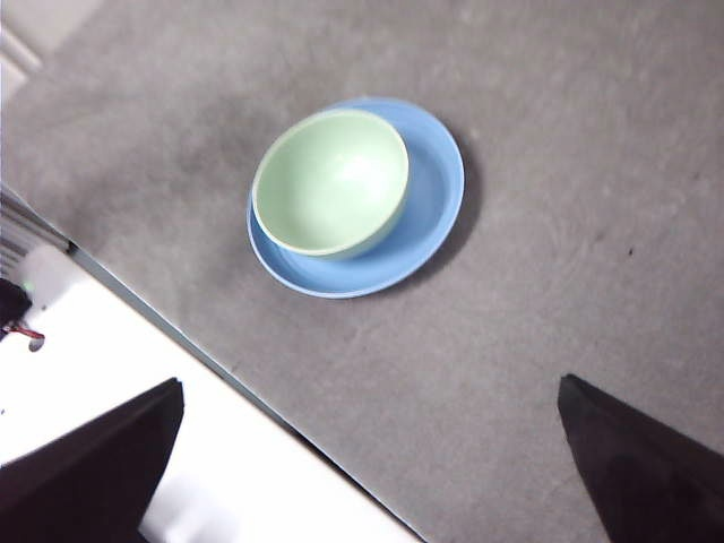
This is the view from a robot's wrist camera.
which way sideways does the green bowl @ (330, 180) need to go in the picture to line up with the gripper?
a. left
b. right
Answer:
b. right
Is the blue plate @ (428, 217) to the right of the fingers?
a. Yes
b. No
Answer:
a. Yes
